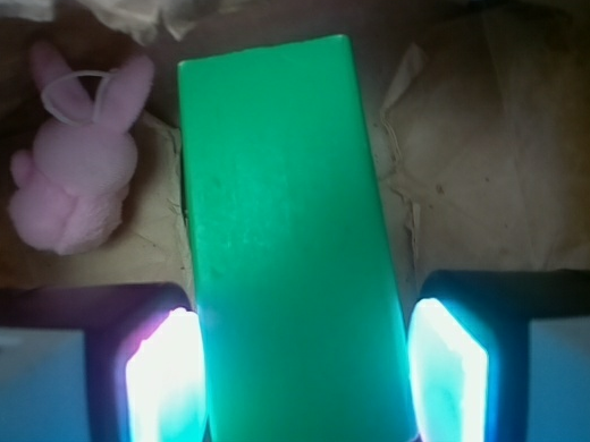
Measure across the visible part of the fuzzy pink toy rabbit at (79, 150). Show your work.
Actual size ≈ 3.8 cm
Edges: (33, 142), (137, 161)
Size in pixels = √((137 − 33)² + (161 − 142)²) = 106 px
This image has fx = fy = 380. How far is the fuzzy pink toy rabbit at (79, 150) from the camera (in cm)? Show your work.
Depth = focal length × actual size ÷ size in pixels = 380 × 3.8 ÷ 106 = 13.6 cm
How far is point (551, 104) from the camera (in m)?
0.150
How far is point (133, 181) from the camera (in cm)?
17.6
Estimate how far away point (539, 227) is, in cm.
16.2
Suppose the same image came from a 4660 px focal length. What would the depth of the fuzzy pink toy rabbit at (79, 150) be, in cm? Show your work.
Depth = focal length × actual size ÷ size in pixels = 4660 × 3.8 ÷ 106 = 167.1 cm
